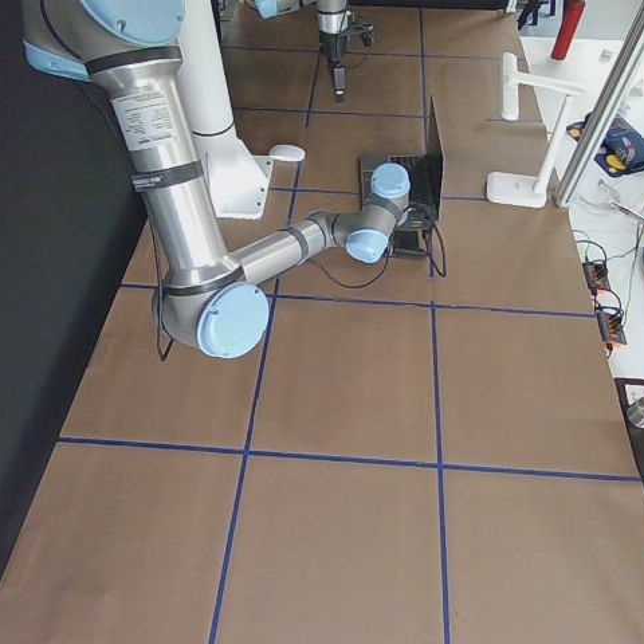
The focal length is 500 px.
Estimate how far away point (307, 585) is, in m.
0.887
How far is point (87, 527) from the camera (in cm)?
94.1
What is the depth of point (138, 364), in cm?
114.5
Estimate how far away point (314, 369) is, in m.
1.136
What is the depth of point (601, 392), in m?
1.102
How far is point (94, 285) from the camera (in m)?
1.332
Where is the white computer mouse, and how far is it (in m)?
(283, 152), 1.555 m
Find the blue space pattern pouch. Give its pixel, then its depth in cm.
(623, 150), 172.0 cm
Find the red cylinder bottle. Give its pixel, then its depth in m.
(570, 22), 2.010 m
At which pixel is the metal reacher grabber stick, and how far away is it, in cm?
(605, 196), 162.2 cm
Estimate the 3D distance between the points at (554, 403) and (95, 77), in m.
1.027
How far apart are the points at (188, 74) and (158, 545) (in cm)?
101.1
